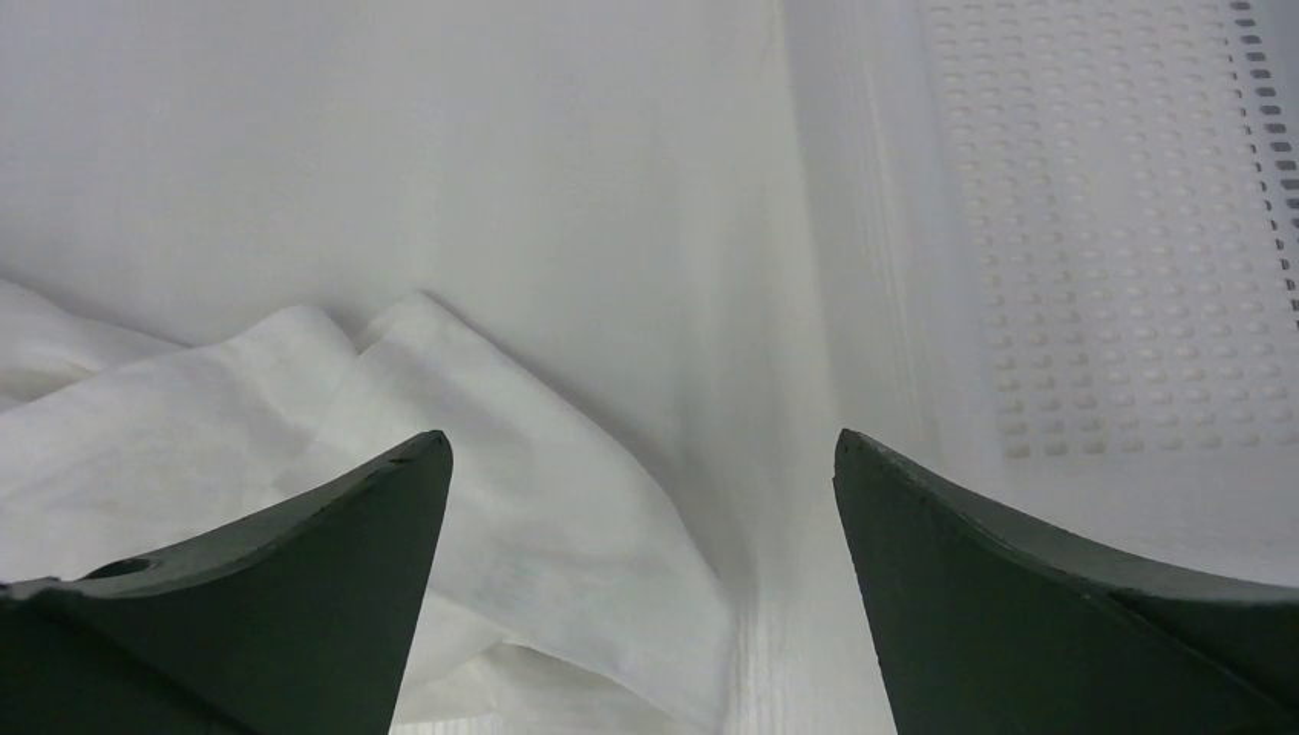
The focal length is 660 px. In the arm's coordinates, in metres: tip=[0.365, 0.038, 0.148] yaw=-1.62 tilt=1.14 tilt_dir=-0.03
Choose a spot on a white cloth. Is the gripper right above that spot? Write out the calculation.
White cloth: at (575, 636)
Going straight down, the gripper lands at: (656, 492)
Gap right in the image: about -0.033 m
Gap up in the image: about -0.058 m
Image right, in the arm's axes = (cos(yaw), sin(yaw)) = (cos(-1.62), sin(-1.62)) = (-0.049, -0.999)
Image up, in the arm's axes = (-sin(yaw), cos(yaw)) = (0.999, -0.049)
Move = gap right * image right + gap up * image up = -0.033 * (-0.049, -0.999) + (-0.058) * (0.999, -0.049) = (-0.056, 0.036) m
Target = tip + move = (0.365, 0.038) + (-0.056, 0.036) = (0.309, 0.074) m
Distance to move = sqrt((-0.056)^2 + 0.036^2) = 0.067 m
Lined up (within 0.02 m)? 0.067 >= 0.02, so no
